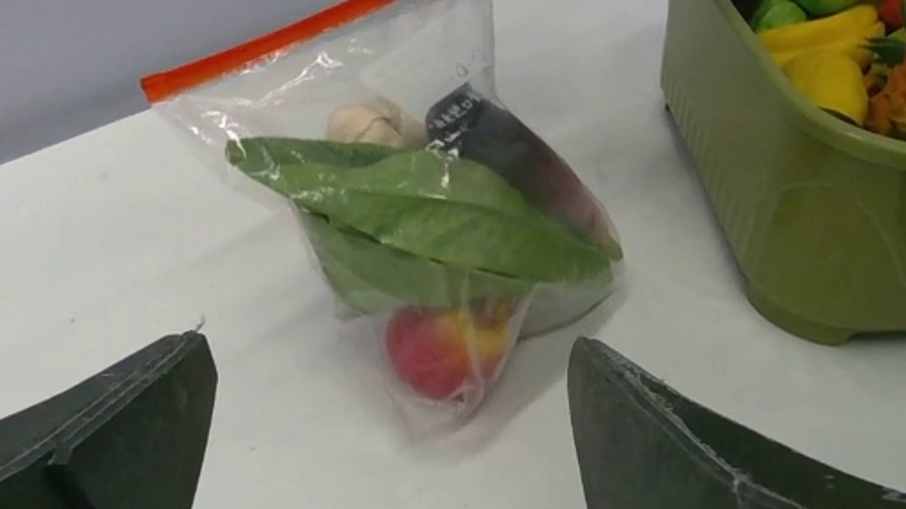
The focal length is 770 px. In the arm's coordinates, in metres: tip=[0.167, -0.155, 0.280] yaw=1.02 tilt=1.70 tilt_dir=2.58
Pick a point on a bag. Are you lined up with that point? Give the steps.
Bag: pixel (470, 227)
Spot straight below the gripper: below the picture
Error right in the picture ≈ 0.028 m
Error up in the picture ≈ 0.193 m
Picture right, in the arm's axes = (cos(yaw), sin(yaw)) = (cos(1.02), sin(1.02)) = (0.523, 0.852)
Picture up, in the arm's axes = (-sin(yaw), cos(yaw)) = (-0.852, 0.523)
Move = error right × picture right + error up × picture up = 0.028 × (0.523, 0.852) + 0.193 × (-0.852, 0.523) = (-0.150, 0.125) m
Goal = tip + move = (0.167, -0.155) + (-0.150, 0.125) = (0.017, -0.030) m
Length of the move = √((-0.150)² + 0.125²) = 0.195 m
Lined up (within 0.02 m)? 0.195 ≥ 0.02, so no
